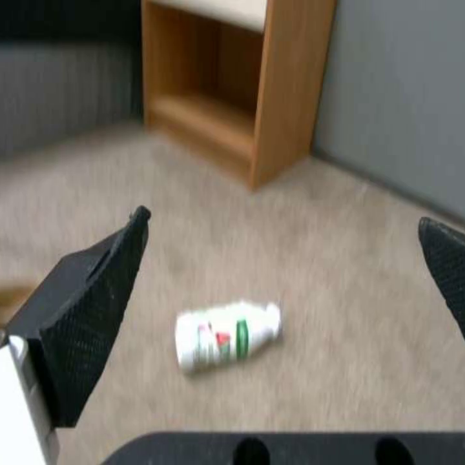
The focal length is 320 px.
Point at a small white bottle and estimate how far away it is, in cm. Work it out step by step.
Position in the image: (219, 334)
Endpoints: (175, 344), (280, 322)
Size in pixels = √((280 − 175)² + (344 − 322)²) = 107 px
Physical size ≈ 13.5 cm
Depth = focal length × physical size / size in pixels = 320 × 13.5 / 107 = 40.4 cm
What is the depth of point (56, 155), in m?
0.71
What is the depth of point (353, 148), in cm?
88.6
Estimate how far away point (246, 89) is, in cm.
100.9
